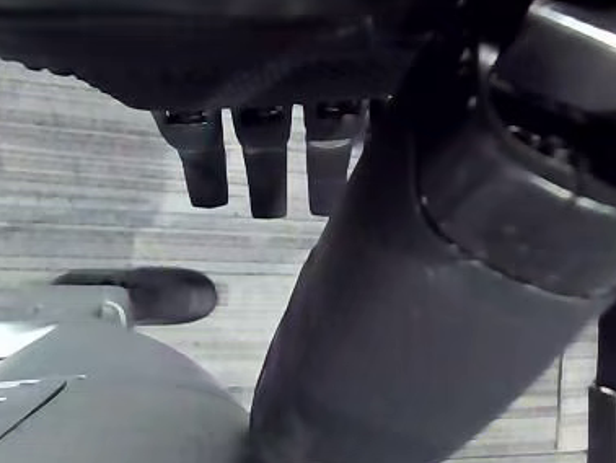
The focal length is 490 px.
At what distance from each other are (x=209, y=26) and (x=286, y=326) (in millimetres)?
50

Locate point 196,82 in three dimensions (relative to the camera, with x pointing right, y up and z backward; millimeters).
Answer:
(-20, 26, -87)

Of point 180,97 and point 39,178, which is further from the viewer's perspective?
point 39,178

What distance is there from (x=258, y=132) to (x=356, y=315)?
0.087 m

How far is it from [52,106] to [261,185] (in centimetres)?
48.2

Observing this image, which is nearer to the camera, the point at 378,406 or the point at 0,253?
the point at 378,406

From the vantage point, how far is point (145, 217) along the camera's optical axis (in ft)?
1.908

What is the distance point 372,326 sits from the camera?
0.226 ft

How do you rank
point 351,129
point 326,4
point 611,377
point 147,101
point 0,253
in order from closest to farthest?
point 326,4, point 147,101, point 351,129, point 0,253, point 611,377

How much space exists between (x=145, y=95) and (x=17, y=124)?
0.551 meters

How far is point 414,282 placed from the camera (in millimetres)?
62

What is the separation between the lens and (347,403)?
0.259ft

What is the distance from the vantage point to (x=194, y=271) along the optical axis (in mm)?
598

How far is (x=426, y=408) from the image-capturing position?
0.237 ft

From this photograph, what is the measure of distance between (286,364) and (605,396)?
0.875 m

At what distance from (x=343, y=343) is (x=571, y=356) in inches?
33.36

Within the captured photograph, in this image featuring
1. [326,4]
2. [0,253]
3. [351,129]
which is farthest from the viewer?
[0,253]

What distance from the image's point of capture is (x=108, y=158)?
568mm

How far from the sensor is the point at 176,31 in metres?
0.065

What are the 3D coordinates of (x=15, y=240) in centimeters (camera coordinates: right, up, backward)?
(-32.7, -1.0, -55.3)

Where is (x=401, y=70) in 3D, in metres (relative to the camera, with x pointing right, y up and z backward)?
(0.014, 0.024, -0.074)

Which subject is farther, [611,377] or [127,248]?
[611,377]

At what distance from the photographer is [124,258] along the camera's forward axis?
57.9 cm
